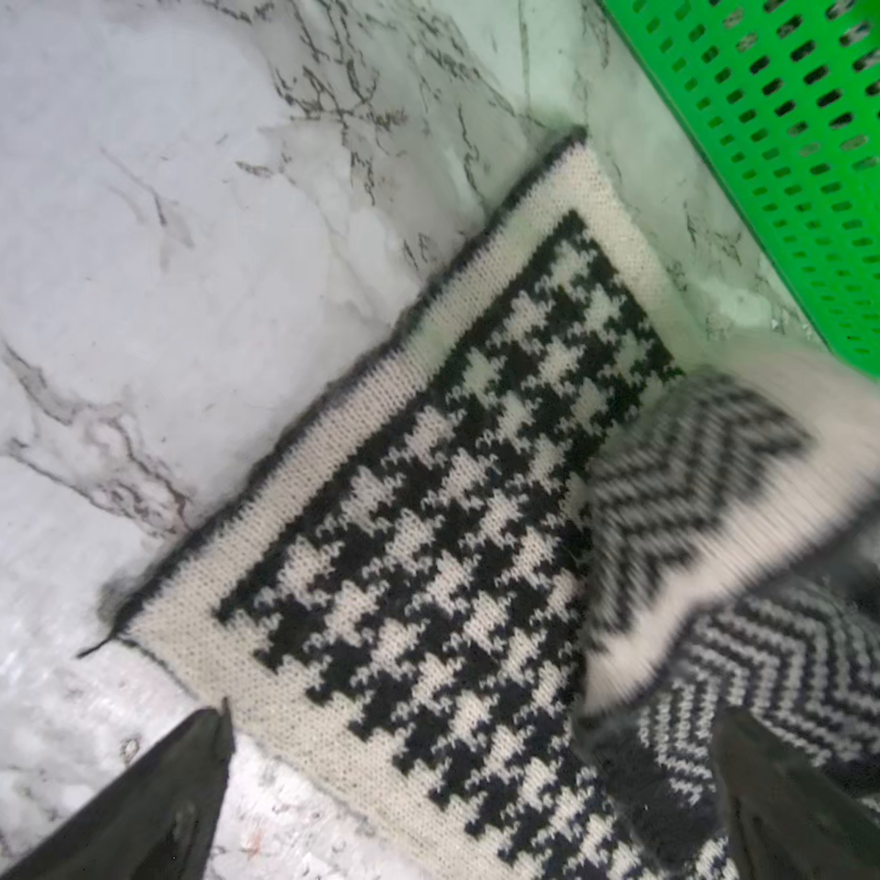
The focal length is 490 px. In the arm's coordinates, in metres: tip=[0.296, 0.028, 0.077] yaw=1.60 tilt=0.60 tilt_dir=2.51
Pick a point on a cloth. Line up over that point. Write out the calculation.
Cloth: pixel (372, 600)
Where the gripper would land: (379, 619)
Offset right in the image ≈ -0.002 m
Offset up in the image ≈ 0.006 m
Image right, in the arm's axes = (cos(yaw), sin(yaw)) = (cos(1.60), sin(1.60)) = (-0.029, 1.000)
Image up, in the arm's axes = (-sin(yaw), cos(yaw)) = (-1.000, -0.029)
Move = offset right × image right + offset up × image up = -0.002 × (-0.029, 1.000) + 0.006 × (-1.000, -0.029) = (-0.006, -0.002) m
New position = tip + move = (0.296, 0.028) + (-0.006, -0.002) = (0.290, 0.026) m
Length of the move = √((-0.006)² + (-0.002)²) = 0.006 m
Lined up to begin with (within 0.02 m)? 0.006 < 0.02, so yes
